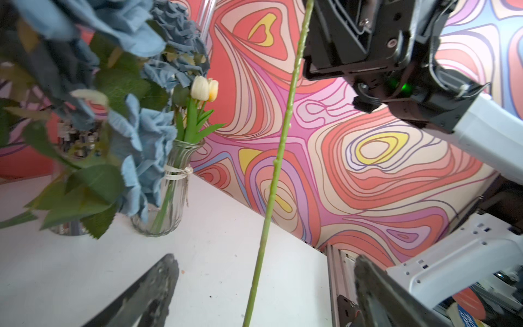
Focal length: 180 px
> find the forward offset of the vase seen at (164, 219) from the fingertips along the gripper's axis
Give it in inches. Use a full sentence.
Along the tool axis, the vase seen at (164, 219) sits beyond the tool tip by 9.2 in.
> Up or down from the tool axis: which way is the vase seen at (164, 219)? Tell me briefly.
Move down.
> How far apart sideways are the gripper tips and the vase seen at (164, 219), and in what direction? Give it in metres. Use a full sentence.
The left/right gap between the gripper fingers and the vase seen at (164, 219) measures 0.211 m left.
